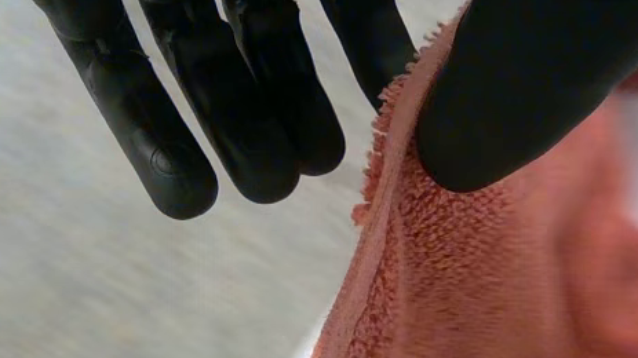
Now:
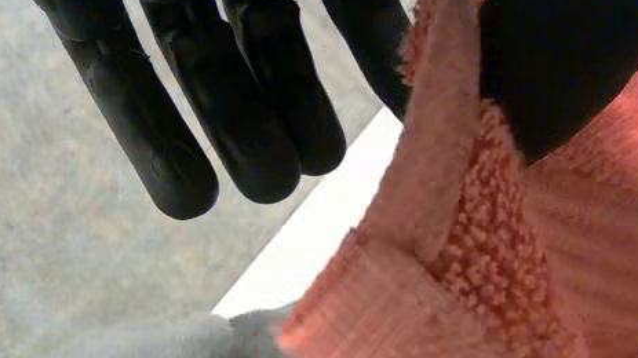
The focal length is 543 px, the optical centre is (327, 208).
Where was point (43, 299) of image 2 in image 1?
out of view
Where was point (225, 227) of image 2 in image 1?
out of view
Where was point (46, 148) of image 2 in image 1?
[74, 312]
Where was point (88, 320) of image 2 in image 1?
out of view
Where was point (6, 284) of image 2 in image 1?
out of view
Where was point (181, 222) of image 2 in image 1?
out of view
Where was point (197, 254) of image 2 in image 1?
out of view
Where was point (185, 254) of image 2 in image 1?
out of view
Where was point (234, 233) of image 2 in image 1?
out of view
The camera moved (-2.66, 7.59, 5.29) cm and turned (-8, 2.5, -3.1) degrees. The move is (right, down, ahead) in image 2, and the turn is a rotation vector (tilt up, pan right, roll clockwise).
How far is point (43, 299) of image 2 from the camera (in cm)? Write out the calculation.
Match in image 1: out of view, so can't triangulate
Depth by eye: about 55.9 cm
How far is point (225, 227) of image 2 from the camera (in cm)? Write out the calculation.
Match in image 1: out of view, so can't triangulate
Depth by eye: about 61.3 cm
